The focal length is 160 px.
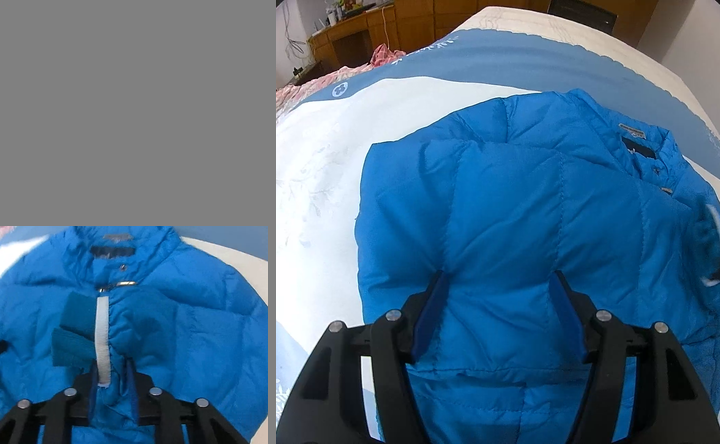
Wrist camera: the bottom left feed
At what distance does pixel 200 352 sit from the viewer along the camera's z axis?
0.475ft

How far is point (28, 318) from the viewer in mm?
150

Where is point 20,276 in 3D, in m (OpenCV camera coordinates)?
(-0.181, -0.093, 0.185)

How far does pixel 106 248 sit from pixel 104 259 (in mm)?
23

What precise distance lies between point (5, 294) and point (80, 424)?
0.703 ft

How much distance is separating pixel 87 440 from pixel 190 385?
0.408 ft

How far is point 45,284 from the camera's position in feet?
0.60

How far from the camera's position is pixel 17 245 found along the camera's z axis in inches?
9.66

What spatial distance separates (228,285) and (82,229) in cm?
24.0

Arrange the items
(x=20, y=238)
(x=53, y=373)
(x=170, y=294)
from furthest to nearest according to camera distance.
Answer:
1. (x=20, y=238)
2. (x=170, y=294)
3. (x=53, y=373)

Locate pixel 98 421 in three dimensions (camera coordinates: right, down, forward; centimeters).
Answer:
(-3.2, 8.8, 13.6)

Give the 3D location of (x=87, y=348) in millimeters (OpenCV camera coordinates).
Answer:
(-37, 12, 119)

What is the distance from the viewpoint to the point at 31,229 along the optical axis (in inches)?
9.95

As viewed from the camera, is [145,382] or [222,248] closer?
[145,382]

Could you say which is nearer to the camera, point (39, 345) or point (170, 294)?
point (39, 345)

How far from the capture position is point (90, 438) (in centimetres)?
13.5

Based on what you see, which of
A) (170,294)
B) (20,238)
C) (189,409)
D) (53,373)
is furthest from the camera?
(20,238)

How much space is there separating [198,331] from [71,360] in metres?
0.12

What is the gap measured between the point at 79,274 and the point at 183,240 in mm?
170

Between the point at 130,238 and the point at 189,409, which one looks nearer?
the point at 189,409

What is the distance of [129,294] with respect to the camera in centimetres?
14.6

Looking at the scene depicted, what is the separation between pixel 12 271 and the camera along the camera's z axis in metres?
0.19

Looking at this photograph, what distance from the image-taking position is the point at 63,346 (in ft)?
0.38
